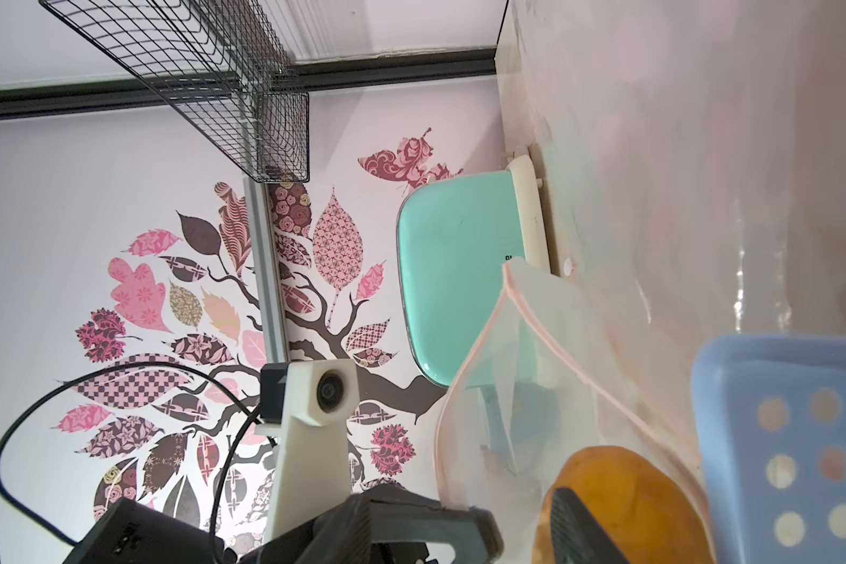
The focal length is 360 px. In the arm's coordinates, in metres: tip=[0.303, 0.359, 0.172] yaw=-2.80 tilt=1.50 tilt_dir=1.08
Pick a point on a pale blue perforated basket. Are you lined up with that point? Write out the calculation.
Pale blue perforated basket: pixel (841, 428)
Spot straight below the gripper: (782, 478)
Offset right in the picture ≈ -0.010 m, after correcting for the viewing angle (in raw pixels, the point is right of the landing spot)
Offset up in the picture ≈ 0.001 m
Picture right, in the arm's axes = (cos(yaw), sin(yaw)) = (cos(-2.80), sin(-2.80)) = (-0.942, -0.335)
Picture up, in the arm's axes = (-sin(yaw), cos(yaw)) = (0.335, -0.942)
Move = offset right × picture right + offset up × picture up = -0.010 × (-0.942, -0.335) + 0.001 × (0.335, -0.942) = (0.010, 0.002) m
Target = tip + move = (0.303, 0.359) + (0.010, 0.002) = (0.313, 0.361) m
Length of the move = √(0.010² + 0.002²) = 0.010 m
Lined up (within 0.02 m)? 0.010 < 0.02, so yes
